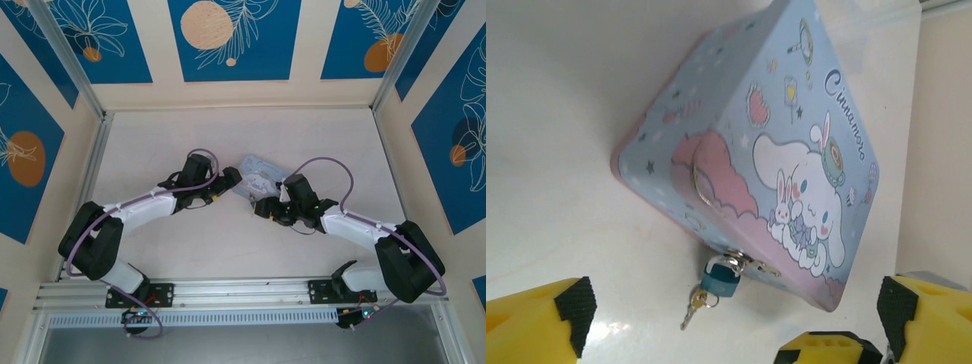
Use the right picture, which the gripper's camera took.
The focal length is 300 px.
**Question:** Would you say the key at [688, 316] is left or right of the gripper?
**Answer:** left

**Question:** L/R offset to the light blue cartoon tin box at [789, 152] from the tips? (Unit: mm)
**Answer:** right 29 millimetres

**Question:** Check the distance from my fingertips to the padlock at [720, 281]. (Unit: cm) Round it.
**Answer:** about 11 centimetres

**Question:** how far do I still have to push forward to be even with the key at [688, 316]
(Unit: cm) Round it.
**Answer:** about 8 centimetres

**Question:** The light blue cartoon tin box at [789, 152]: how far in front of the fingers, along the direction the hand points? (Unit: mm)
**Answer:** about 77 millimetres

